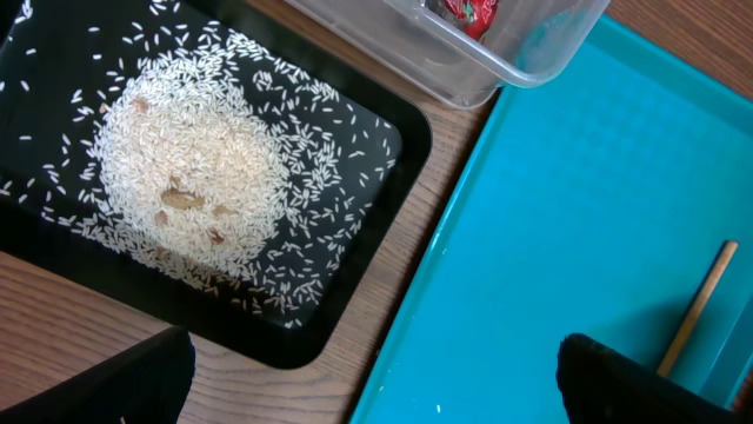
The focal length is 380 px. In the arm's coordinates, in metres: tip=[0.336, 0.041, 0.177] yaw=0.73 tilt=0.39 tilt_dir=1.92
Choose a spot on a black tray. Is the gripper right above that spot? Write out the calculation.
Black tray: pixel (35, 240)
Going straight down, the gripper lands at: (338, 235)
Error right in the image ≈ -0.188 m
Error up in the image ≈ -0.001 m
Image right, in the arm's axes = (cos(yaw), sin(yaw)) = (cos(0.73), sin(0.73)) = (0.745, 0.667)
Image up, in the arm's axes = (-sin(yaw), cos(yaw)) = (-0.667, 0.745)
Move = error right * image right + error up * image up = -0.188 * (0.745, 0.667) + (-0.001) * (-0.667, 0.745) = (-0.139, -0.126) m
New position = tip + move = (0.336, 0.041) + (-0.139, -0.126) = (0.197, -0.085) m
Distance to move = sqrt((-0.139)^2 + (-0.126)^2) = 0.188 m
Lined up (within 0.02 m)? 0.188 >= 0.02, so no
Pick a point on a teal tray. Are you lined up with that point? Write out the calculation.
Teal tray: pixel (602, 199)
Going straight down, the gripper lands at: (338, 235)
Error right in the image ≈ 0.205 m
Error up in the image ≈ 0.027 m
Image right, in the arm's axes = (cos(yaw), sin(yaw)) = (cos(0.73), sin(0.73)) = (0.745, 0.667)
Image up, in the arm's axes = (-sin(yaw), cos(yaw)) = (-0.667, 0.745)
Move = error right * image right + error up * image up = 0.205 * (0.745, 0.667) + 0.027 * (-0.667, 0.745) = (0.135, 0.157) m
New position = tip + move = (0.336, 0.041) + (0.135, 0.157) = (0.471, 0.198) m
Distance to move = sqrt(0.135^2 + 0.157^2) = 0.207 m
Lined up (within 0.02 m)? 0.207 >= 0.02, so no
